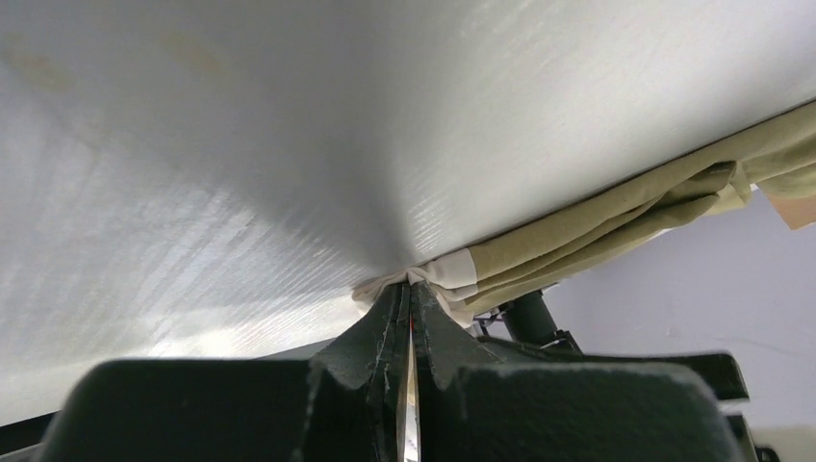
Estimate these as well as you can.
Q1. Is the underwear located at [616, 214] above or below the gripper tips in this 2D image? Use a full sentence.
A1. The underwear located at [616, 214] appears above the gripper tips in the 2D image.

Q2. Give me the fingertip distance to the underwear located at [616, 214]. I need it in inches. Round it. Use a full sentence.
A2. From the fingertips, the distance to the underwear located at [616, 214] comes to 3in.

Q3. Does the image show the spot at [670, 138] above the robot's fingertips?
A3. Yes.

